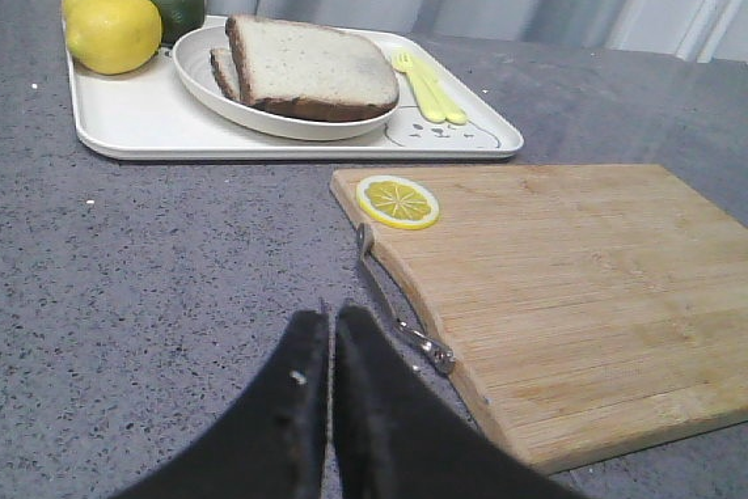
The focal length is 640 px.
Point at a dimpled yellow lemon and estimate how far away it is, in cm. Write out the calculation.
Location: (114, 28)
Opposite edges: (66, 32), (161, 32)
Span in the image = 161 - 66 = 95 px
Real span: about 7.3 cm
Depth = focal length * real span / span in the image = 640 * 7.3 / 95 = 49.2 cm
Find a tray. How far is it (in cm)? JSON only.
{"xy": [138, 115], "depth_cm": 48.5}
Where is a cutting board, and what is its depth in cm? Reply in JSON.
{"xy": [583, 288], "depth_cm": 39.9}
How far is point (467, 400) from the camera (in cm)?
31.5
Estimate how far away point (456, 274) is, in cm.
38.2
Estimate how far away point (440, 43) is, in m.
0.802
